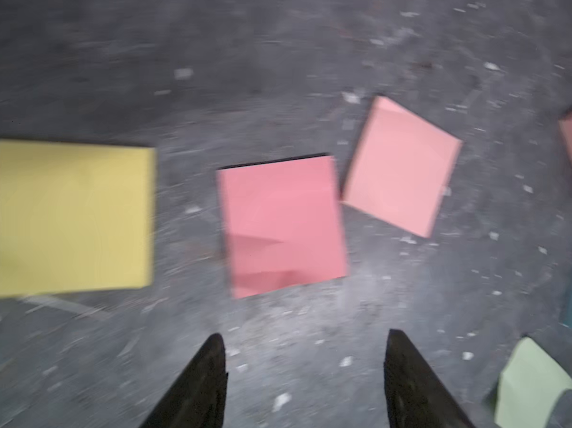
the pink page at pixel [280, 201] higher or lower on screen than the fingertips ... Higher
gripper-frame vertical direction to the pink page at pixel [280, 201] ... Down
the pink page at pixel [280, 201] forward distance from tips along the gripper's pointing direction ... 0.118 m
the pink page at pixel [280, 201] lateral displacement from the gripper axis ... Left 0.017 m
